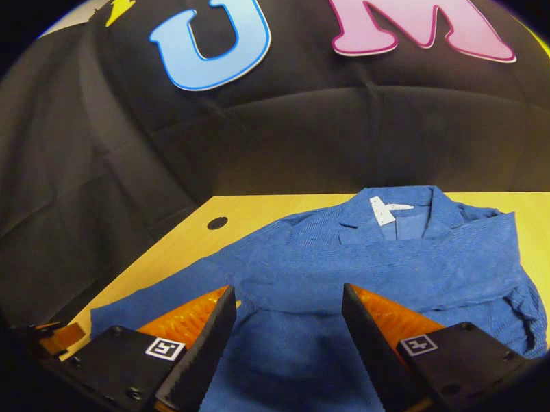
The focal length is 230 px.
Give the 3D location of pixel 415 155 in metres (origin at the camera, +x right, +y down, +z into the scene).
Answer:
(0.271, -0.112, 0.353)

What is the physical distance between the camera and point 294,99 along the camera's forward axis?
37.8cm

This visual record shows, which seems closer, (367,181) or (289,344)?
(289,344)

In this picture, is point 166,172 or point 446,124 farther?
point 166,172

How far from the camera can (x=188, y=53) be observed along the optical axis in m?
0.36

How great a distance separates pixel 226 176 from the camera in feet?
1.98

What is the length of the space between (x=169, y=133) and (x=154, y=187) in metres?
0.25

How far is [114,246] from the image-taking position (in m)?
0.64

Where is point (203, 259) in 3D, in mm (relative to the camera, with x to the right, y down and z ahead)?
(-137, 113, 388)

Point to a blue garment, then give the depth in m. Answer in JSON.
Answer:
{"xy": [394, 269], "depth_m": 0.249}

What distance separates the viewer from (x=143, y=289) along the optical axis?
1.114ft

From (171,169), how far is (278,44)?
554 mm

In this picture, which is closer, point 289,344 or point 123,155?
point 289,344

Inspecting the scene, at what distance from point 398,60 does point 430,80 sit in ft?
0.22

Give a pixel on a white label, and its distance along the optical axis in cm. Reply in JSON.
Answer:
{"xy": [381, 209], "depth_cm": 38.7}

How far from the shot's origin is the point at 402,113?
12.20 inches

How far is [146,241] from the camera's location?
76.3 centimetres

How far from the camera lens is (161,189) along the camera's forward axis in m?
0.72

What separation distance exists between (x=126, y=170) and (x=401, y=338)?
2.785ft
